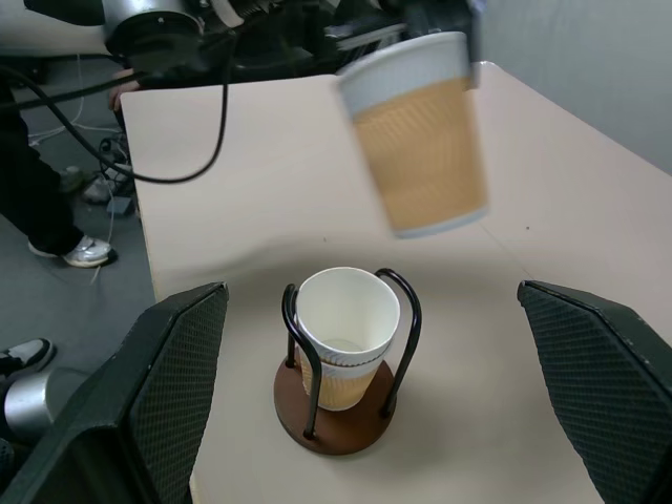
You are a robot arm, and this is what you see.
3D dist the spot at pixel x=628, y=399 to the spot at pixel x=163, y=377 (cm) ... 8
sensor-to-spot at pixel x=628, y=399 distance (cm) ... 7
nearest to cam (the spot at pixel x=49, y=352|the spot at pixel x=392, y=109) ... spot at pixel x=392, y=109
